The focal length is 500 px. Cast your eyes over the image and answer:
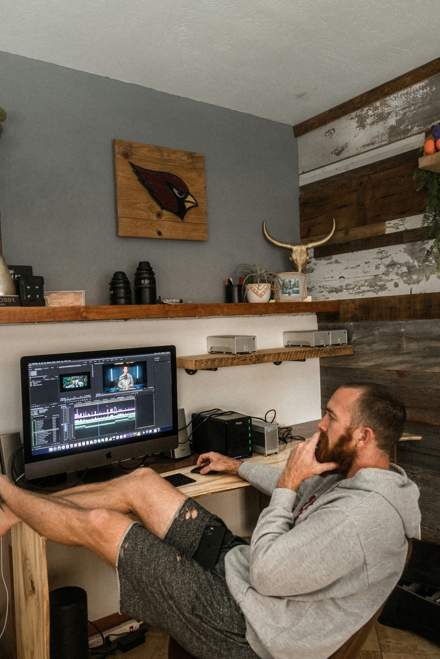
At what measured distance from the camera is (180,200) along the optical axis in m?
2.67

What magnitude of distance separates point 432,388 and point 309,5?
1838mm

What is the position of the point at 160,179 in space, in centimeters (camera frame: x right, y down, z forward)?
(-31, -78, 260)

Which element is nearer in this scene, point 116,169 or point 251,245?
point 116,169

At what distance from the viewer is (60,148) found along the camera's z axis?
2310 mm

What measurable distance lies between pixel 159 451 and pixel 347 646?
1.14 m

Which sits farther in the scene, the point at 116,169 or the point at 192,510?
the point at 116,169

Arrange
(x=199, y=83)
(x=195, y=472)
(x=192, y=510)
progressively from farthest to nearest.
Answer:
(x=199, y=83)
(x=195, y=472)
(x=192, y=510)

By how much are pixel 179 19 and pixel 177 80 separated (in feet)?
1.66

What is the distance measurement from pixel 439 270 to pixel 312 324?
0.88 meters

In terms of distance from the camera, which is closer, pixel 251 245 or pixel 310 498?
pixel 310 498

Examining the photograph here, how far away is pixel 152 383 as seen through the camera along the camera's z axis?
7.24 ft

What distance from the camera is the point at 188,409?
2.59 meters

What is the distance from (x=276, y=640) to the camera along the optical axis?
127 centimetres

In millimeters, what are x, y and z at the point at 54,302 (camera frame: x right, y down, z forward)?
(-676, -111, 2047)

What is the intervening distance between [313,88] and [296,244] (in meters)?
0.92

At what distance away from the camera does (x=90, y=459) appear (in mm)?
2019

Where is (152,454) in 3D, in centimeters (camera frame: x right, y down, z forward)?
(-31, 57, 228)

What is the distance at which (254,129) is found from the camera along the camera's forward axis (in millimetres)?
3014

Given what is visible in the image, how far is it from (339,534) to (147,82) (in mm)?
2282

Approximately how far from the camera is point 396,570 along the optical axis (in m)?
1.35

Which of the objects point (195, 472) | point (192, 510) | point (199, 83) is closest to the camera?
point (192, 510)

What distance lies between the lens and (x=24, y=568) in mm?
1623
